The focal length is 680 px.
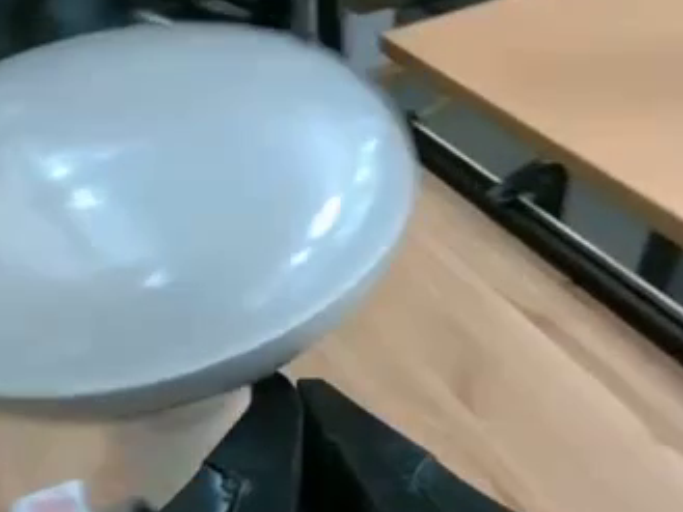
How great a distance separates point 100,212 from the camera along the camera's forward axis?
4.18 inches

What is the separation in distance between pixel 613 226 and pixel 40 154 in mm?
668

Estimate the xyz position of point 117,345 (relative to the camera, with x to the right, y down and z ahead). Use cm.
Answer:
(-3.3, 1.3, 9.5)

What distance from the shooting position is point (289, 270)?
0.104 metres

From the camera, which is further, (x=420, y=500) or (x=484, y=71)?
(x=484, y=71)

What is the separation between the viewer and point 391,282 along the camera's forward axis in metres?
0.559

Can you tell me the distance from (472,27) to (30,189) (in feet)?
3.135

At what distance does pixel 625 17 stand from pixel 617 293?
1.955 ft

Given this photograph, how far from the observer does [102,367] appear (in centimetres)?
9.3

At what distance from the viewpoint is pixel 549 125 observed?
0.770 meters

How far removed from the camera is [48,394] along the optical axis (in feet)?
0.297

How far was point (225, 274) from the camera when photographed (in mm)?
102

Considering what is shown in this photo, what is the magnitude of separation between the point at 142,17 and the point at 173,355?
15.4 centimetres

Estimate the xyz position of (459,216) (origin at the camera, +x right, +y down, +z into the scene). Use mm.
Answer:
(101, -34, 618)

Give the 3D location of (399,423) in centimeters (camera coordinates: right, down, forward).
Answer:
(3.7, 11.2, 45.3)

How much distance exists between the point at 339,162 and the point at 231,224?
0.077 ft

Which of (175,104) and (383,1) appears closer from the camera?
(175,104)

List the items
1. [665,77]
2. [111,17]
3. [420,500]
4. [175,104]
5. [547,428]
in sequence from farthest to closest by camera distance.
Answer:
[665,77] → [547,428] → [111,17] → [175,104] → [420,500]

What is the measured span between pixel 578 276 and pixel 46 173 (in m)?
0.493

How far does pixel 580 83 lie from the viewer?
836mm

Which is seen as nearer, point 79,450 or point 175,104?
point 175,104

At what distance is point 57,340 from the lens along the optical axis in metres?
0.094

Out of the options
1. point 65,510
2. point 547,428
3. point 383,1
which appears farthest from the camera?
point 383,1
